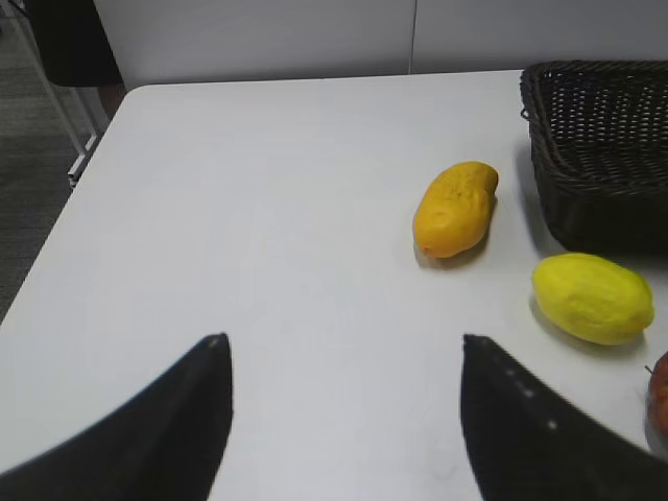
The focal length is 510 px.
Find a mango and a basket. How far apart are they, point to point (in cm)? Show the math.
Mango: at (456, 207), depth ≈ 44.6 cm
Basket: at (600, 157), depth ≈ 55.8 cm
Offset across the image ≈ 19.0 cm
Depth offset = 55.8 - 44.6 = 11.2 cm
Straight-line distance = √(offset across the image² + depth offset²) = √(19.0² + 11.2²) = 22.1 cm
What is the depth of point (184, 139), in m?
0.636
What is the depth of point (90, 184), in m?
0.582
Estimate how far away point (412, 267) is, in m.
0.470
